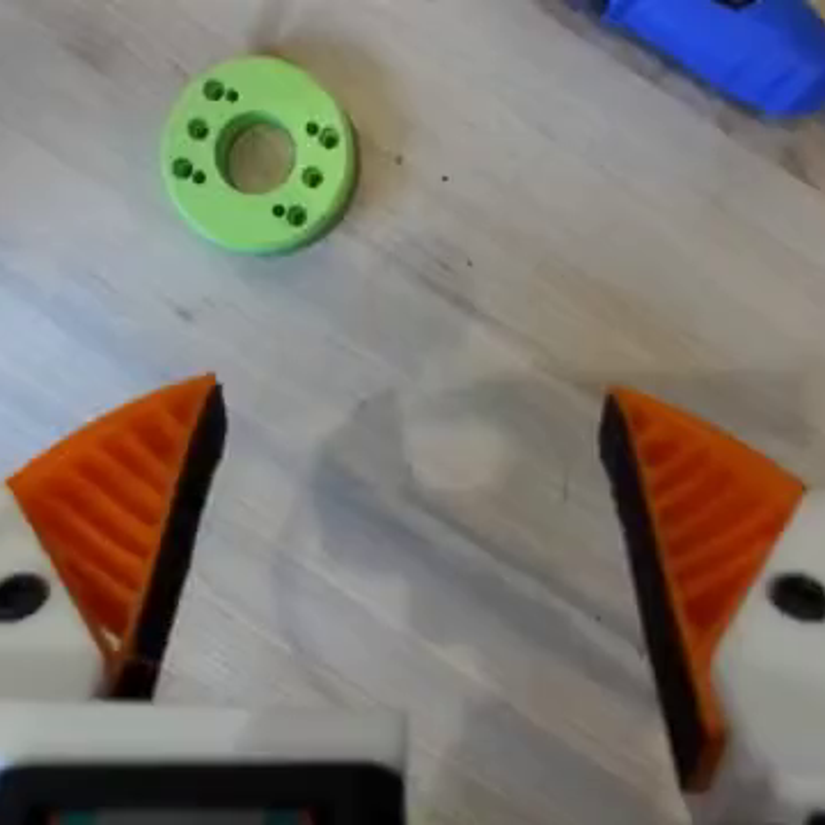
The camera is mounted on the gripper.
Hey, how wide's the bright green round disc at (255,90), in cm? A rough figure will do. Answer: around 9 cm
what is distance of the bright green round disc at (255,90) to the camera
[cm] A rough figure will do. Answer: around 38 cm
